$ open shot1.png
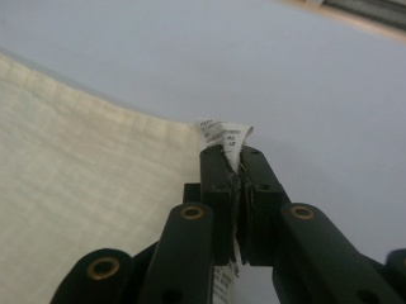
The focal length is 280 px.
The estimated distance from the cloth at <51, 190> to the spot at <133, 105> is 66 millimeters.
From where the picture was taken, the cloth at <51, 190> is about 144 millimeters away.
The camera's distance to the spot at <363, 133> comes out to 158 millimeters.
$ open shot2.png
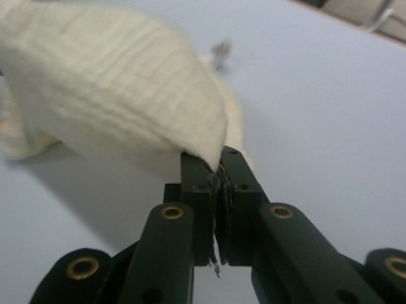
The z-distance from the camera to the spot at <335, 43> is 326 millimeters.
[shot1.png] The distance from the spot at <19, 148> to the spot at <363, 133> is 196 millimeters.
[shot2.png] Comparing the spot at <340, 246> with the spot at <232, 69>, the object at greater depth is the spot at <232, 69>.
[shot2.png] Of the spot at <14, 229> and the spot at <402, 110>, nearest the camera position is the spot at <14, 229>.
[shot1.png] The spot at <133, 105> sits 169 millimeters from the camera.
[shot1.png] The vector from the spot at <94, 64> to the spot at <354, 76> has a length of 172 millimeters.
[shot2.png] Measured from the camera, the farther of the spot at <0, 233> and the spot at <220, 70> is the spot at <220, 70>.
